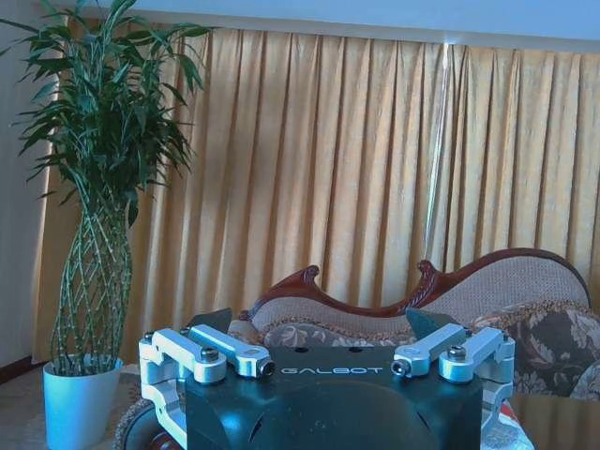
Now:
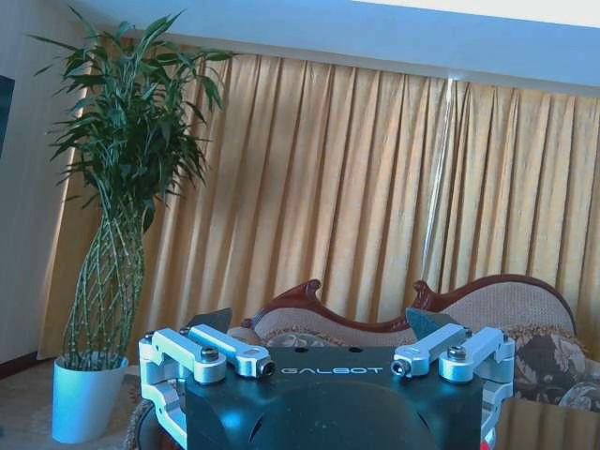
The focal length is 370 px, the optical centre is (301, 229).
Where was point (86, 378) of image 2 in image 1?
[78, 383]
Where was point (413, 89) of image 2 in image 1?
[407, 57]
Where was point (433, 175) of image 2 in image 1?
[432, 148]
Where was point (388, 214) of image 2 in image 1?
[387, 192]
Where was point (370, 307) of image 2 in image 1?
[373, 291]
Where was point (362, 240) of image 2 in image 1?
[361, 221]
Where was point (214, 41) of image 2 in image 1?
[191, 17]
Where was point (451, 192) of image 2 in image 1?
[452, 165]
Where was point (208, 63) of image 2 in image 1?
[187, 40]
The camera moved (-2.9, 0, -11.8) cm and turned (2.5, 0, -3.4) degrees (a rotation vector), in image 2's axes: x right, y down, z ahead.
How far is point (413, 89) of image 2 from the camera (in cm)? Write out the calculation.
Same point in image 1: (407, 57)
Lens distortion: small
With the camera's turn undone = (407, 57) rotated by (-2.5, 0, 3.4) degrees = (414, 83)
Disparity in y = 83 - 89 = -6 px, too small to triangulate
Depth by eye ~ 253.3 cm
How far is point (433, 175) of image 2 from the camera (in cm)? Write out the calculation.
Same point in image 1: (432, 148)
Lens distortion: small
With the camera's turn undone = (432, 148) rotated by (-2.5, 0, 3.4) degrees = (435, 173)
Disparity in x = 435 - 433 = 2 px, too small to triangulate
Depth by eye ~ 248.6 cm
